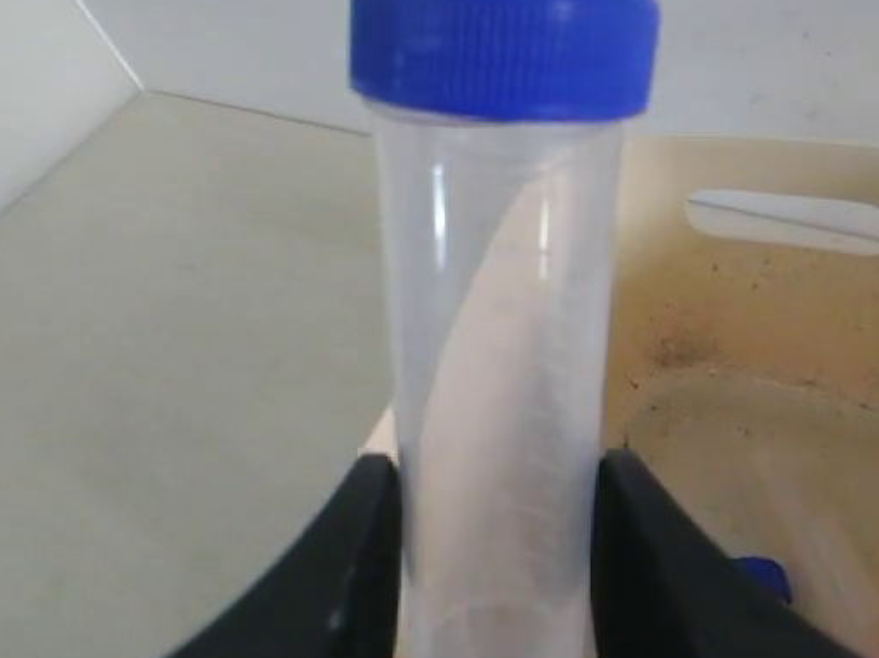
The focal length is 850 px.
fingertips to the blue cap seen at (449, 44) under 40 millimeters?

no

